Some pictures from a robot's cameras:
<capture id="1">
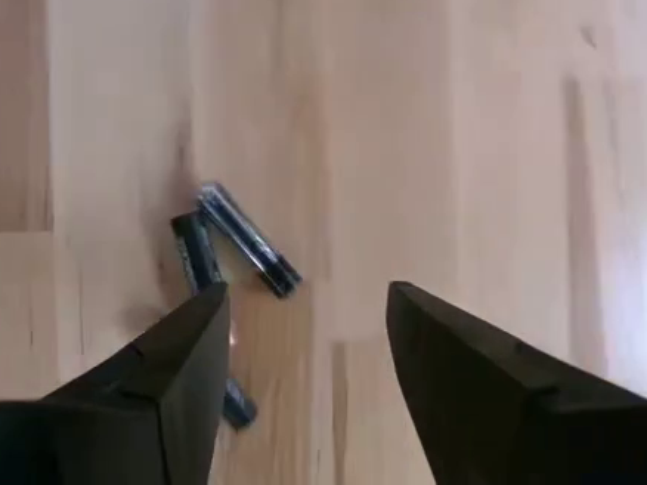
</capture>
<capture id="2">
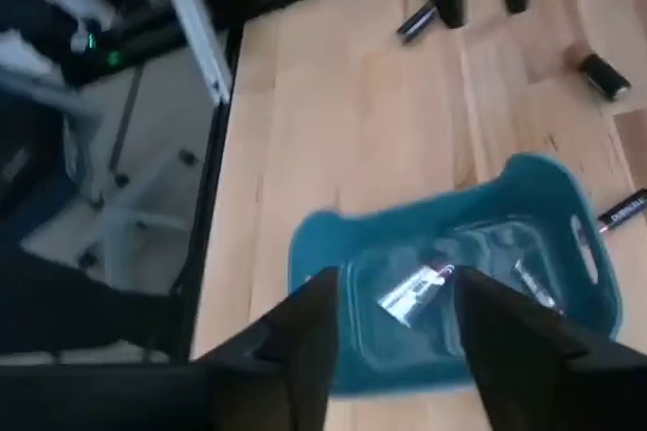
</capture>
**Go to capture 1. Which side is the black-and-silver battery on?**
Left

